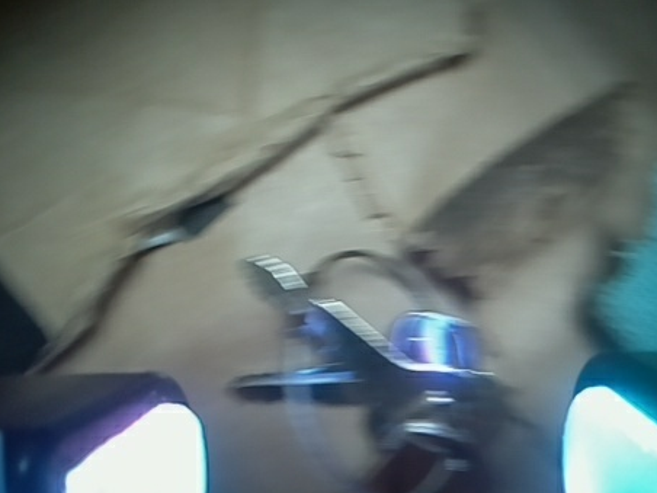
**Question:** What's the straight distance from pixel (212, 53) over to the keys at pixel (374, 378), in inches?
**Answer:** 3.4in

**Question:** What's the straight distance from pixel (577, 89) over to pixel (276, 247), in inches?
**Answer:** 3.5in

**Question:** What's the straight distance from pixel (239, 183) over to pixel (285, 105), in inches?
**Answer:** 0.9in

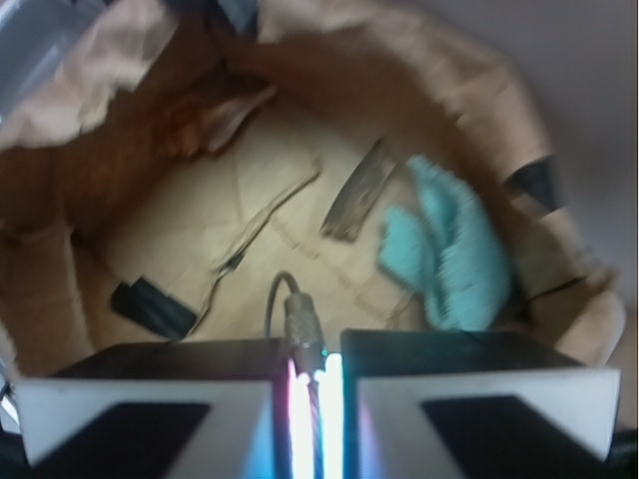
**Question:** What's the straight distance from pixel (51, 178) over to pixel (53, 51), in inches?
**Answer:** 11.1in

**Question:** What's the straight distance from pixel (194, 80) over to pixel (217, 334), in inches?
**Answer:** 6.4in

**Question:** What's the straight distance from pixel (20, 144) over to pixel (87, 97), in inches?
**Answer:** 1.2in

